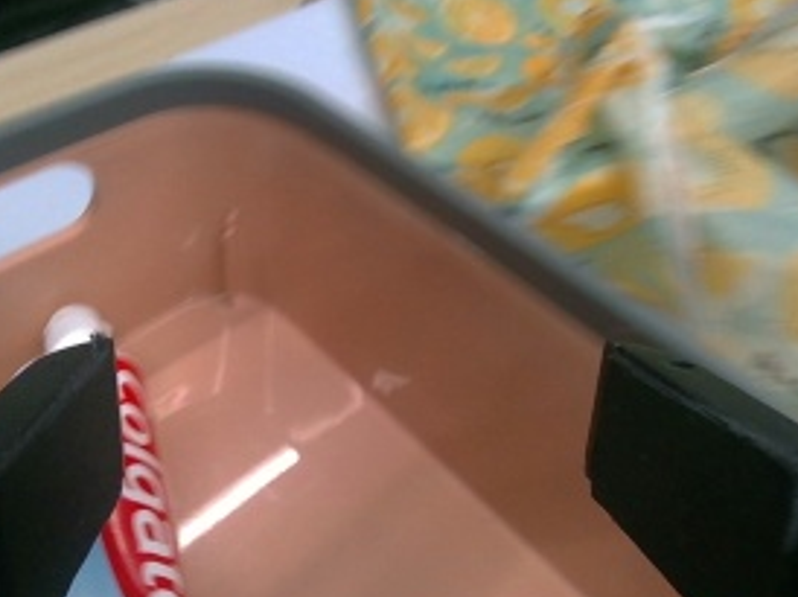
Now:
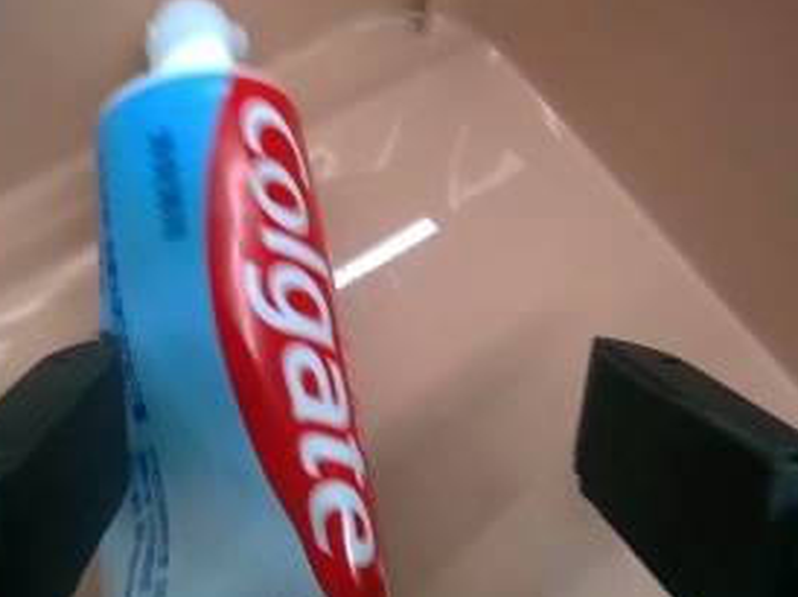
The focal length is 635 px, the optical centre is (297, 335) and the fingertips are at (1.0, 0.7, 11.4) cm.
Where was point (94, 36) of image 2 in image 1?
[9, 333]
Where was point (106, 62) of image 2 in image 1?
[15, 348]
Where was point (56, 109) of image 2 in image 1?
out of view
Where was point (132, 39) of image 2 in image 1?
[35, 332]
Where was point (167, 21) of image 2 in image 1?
[59, 321]
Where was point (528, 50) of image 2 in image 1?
[295, 311]
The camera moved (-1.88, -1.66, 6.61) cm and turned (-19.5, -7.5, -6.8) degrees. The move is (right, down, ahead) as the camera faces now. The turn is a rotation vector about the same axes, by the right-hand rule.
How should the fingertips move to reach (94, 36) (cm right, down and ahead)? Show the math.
Match in image 1: (9, 333)
Lens distortion: too large to triangulate
Depth by eye ≈ 12.0 cm
Right of the camera = (x − centre x) × depth ÷ focal length = (94 − 297) × 12.0 ÷ 635 = -3.8 cm
Down from the camera = (y − centre y) × depth ÷ focal length = (36 − 335) × 12.0 ÷ 635 = -5.7 cm
Offset = (right, down, depth) − fingertips = (-3.8, -5.7, 12.0) − (1.0, 0.7, 11.4) = (-4.8, -6.4, 0.6) cm
If I closed now, would that point be between the fingertips? no
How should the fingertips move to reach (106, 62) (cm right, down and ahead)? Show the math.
Match in image 1: (15, 348)
Lens distortion: small, but the point shifts too little to triangulate reliably
Depth by eye ≈ 12.7 cm
Right of the camera = (x − centre x) × depth ÷ focal length = (106 − 297) × 12.7 ÷ 635 = -3.8 cm
Down from the camera = (y − centre y) × depth ÷ focal length = (62 − 335) × 12.7 ÷ 635 = -5.5 cm
Offset = (right, down, depth) − fingertips = (-3.8, -5.5, 12.7) − (1.0, 0.7, 11.4) = (-4.8, -6.2, 1.3) cm
If I closed now, would that point be between the fingertips? no
